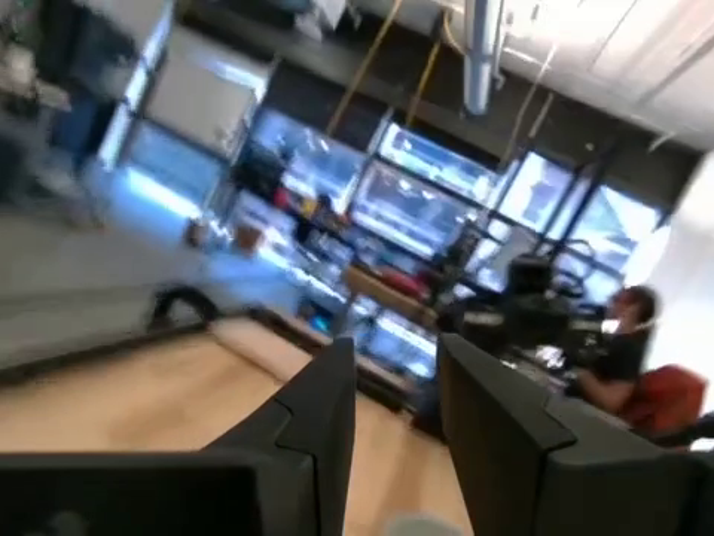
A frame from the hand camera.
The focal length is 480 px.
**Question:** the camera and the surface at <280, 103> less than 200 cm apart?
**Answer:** nope

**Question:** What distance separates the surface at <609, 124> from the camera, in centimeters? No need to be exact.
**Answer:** 468

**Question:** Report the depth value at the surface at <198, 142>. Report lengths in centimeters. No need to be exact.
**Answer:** 510

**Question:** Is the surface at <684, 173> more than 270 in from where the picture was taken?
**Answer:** nope

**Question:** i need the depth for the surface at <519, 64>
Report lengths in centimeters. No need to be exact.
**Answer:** 454

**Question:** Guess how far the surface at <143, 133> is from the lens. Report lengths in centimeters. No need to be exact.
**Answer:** 521

